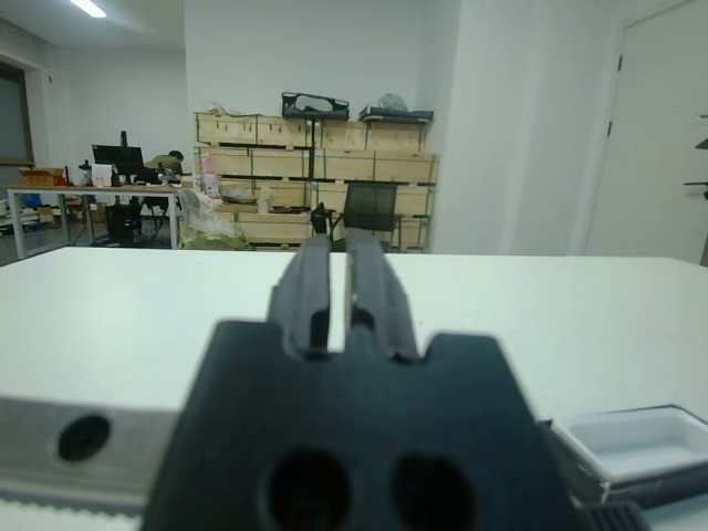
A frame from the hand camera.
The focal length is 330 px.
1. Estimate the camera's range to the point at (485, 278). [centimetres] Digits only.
55.7
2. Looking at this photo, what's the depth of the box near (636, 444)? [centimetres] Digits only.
18.7
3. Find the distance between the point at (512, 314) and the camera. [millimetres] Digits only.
399
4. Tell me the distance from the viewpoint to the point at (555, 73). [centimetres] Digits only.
242.6
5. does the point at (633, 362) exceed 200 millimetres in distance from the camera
yes
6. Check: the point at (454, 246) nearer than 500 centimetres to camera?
yes
